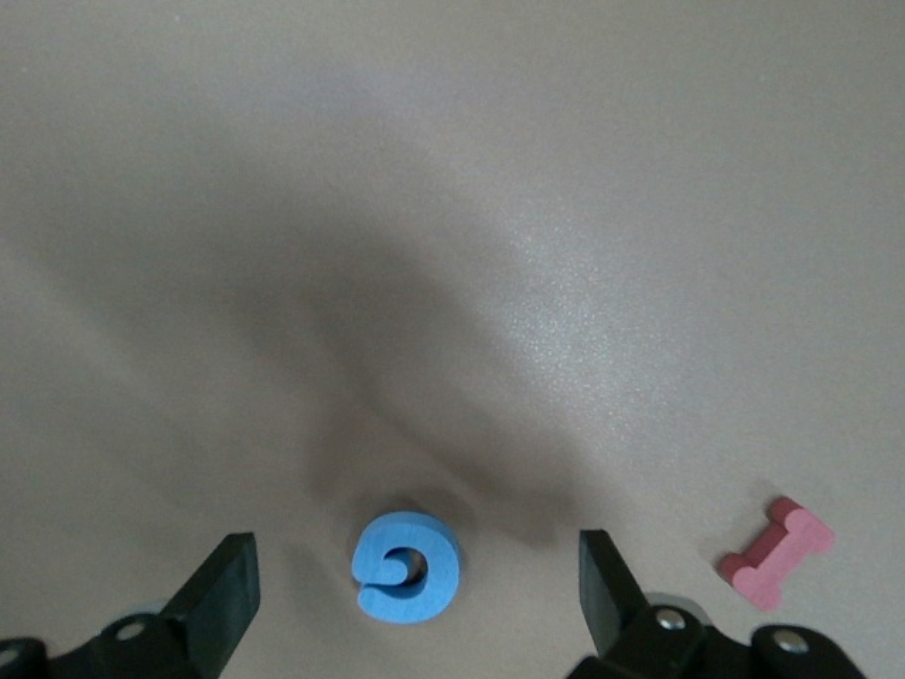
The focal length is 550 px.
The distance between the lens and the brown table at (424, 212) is 15 cm.
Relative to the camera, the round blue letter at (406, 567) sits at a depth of 16 cm.
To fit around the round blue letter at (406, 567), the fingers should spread 3 cm.
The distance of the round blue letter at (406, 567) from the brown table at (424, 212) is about 10 cm.
